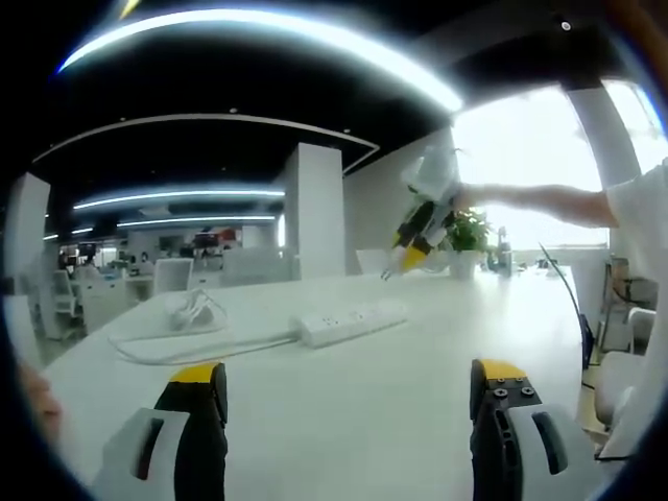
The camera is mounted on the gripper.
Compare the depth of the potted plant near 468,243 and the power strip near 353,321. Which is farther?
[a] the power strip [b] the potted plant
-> b
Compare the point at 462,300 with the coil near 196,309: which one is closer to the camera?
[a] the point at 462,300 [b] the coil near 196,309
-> b
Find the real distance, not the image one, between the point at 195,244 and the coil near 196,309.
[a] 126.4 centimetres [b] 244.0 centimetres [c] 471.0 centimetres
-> c
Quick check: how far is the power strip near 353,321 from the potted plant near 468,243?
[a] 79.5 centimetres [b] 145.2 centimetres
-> a
